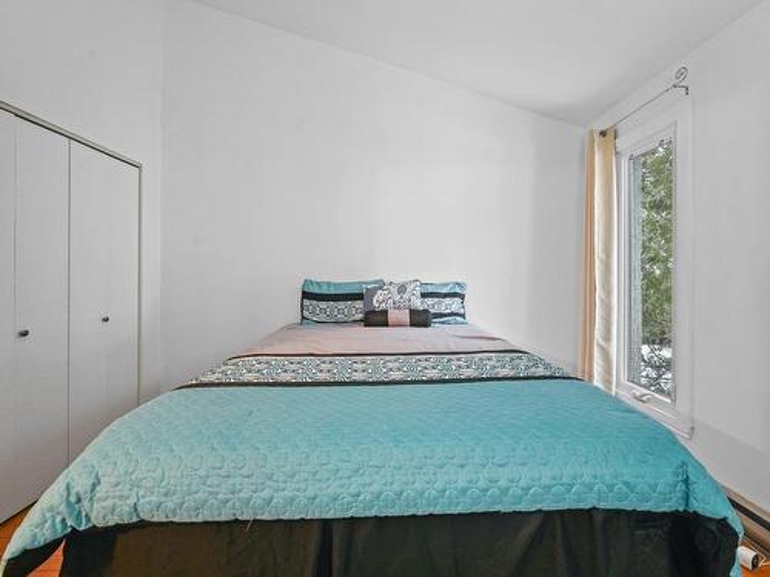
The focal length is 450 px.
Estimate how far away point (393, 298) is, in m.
2.977
